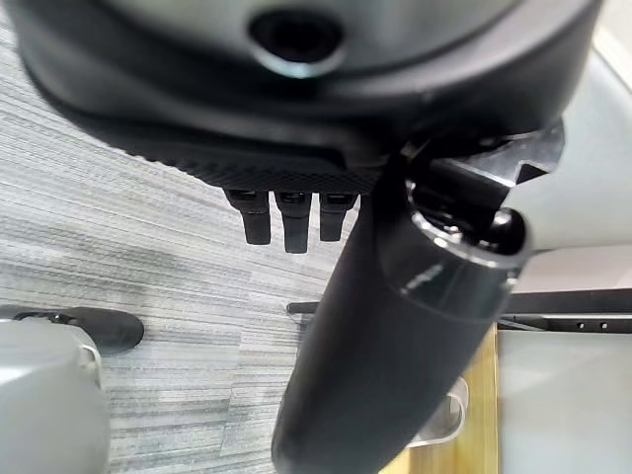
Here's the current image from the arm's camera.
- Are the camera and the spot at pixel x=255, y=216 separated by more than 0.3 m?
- no
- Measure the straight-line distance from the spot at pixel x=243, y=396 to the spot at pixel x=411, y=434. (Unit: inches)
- It's about 23 in.
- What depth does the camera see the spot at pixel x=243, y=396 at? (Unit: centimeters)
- Roughly 58 cm.
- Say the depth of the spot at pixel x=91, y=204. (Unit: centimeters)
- I'd say 47 cm.
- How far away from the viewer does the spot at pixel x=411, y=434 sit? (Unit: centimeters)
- It's about 7 cm away.
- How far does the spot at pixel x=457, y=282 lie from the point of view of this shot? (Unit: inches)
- The depth is 2 in.
